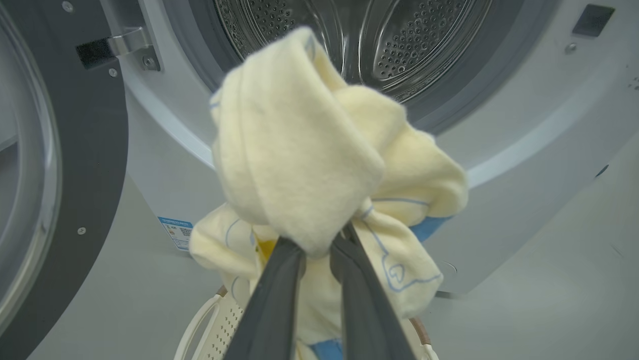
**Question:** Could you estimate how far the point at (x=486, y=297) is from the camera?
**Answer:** 48.7 centimetres.

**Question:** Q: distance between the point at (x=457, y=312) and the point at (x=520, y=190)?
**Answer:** 30.3 centimetres.

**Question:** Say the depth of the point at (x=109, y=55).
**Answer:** 20.3 centimetres.

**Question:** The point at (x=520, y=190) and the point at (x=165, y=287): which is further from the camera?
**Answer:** The point at (x=165, y=287).

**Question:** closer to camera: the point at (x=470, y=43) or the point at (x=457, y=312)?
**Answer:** The point at (x=470, y=43).

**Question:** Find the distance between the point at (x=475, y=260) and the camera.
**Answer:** 38.0 centimetres.

